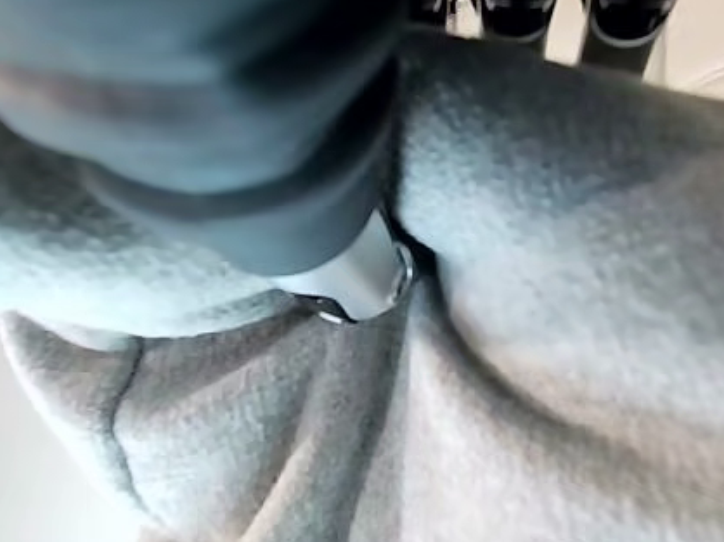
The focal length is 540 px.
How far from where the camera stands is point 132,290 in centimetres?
8.6

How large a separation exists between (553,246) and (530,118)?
1.8cm

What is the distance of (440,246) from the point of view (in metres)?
0.08

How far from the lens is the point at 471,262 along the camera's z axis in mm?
80

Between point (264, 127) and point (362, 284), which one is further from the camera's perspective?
point (362, 284)

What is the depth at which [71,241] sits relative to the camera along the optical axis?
0.08 meters

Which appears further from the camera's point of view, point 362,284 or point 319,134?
point 362,284

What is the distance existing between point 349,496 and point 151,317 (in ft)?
0.16

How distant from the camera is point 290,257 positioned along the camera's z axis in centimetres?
7.7

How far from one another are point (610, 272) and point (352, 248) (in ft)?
0.12

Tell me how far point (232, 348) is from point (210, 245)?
0.02 meters

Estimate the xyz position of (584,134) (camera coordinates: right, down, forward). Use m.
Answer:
(0.028, -0.017, 0.067)

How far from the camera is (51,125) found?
0.221 ft

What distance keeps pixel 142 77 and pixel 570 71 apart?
0.05 meters

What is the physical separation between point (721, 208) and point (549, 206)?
0.02 metres

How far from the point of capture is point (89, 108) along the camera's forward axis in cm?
6.5

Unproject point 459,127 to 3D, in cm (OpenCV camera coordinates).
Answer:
(1.3, -1.9, 6.9)

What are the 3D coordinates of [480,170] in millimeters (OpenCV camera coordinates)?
(16, -14, 72)

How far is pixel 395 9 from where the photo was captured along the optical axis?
2.37 inches

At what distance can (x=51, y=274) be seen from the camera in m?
0.09
